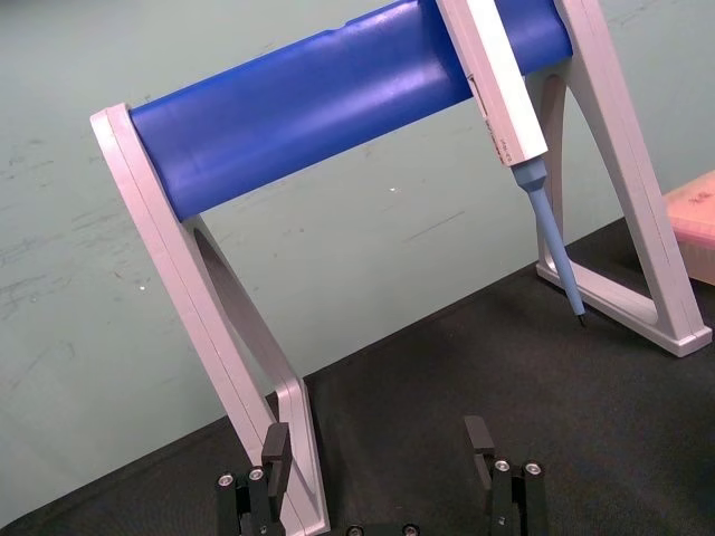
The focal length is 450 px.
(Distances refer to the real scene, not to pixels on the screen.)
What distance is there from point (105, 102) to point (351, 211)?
35.9 cm

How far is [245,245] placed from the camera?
0.657 metres

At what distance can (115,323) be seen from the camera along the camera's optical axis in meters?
0.647

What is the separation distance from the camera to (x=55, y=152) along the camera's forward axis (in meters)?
0.570

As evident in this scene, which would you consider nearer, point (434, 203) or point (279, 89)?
point (279, 89)

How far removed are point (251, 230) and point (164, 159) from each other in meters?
0.396

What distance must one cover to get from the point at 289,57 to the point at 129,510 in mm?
351

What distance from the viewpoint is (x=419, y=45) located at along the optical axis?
265mm

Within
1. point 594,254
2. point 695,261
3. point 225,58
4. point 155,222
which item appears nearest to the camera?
point 155,222

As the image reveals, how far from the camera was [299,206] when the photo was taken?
0.655 meters

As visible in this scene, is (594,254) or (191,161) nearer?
(191,161)

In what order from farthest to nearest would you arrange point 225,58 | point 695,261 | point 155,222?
point 225,58 > point 695,261 > point 155,222

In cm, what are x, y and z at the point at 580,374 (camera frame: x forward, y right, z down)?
(29.6, 14.7, 7.2)

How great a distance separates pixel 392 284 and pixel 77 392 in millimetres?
517

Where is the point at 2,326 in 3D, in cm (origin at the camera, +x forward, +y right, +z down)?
(62.1, -50.7, 8.3)

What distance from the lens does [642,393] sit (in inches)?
10.41

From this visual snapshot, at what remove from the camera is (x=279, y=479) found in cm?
14.8

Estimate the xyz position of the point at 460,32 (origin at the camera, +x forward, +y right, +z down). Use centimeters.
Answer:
(23.8, 5.4, -12.7)

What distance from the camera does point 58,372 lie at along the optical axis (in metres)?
0.659

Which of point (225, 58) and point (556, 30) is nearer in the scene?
point (556, 30)

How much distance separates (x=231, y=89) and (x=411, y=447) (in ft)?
0.837

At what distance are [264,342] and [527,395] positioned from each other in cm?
19.9

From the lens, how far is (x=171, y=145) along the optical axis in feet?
0.847
